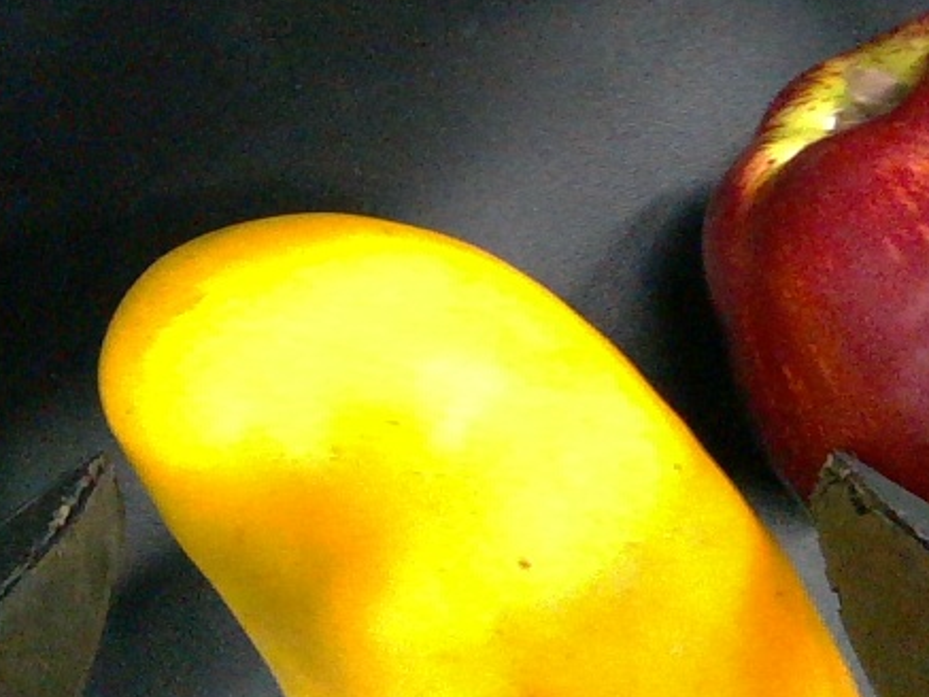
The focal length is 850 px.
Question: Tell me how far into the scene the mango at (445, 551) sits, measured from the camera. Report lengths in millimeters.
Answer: 91

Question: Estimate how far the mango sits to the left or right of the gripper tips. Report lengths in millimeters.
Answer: left by 1

